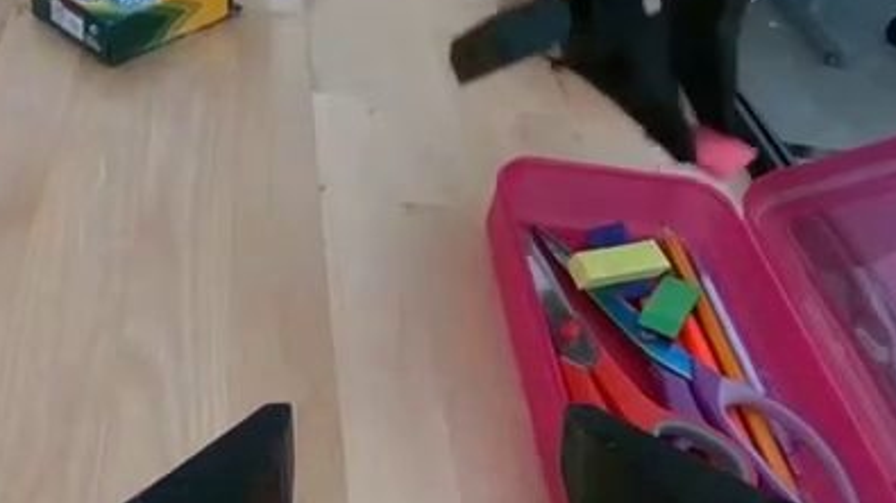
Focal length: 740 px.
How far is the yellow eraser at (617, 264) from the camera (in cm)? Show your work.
Real size ≈ 5.1 cm
Edge pixels: (571, 272), (665, 256)
Apparent size = √((665 − 571)² + (272 − 256)²) = 95 px
Distance from the camera = focal length × real size / apparent size = 740 × 5.1 / 95 = 39.7 cm
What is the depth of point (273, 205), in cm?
38.8
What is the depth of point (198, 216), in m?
0.371
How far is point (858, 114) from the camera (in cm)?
243.3
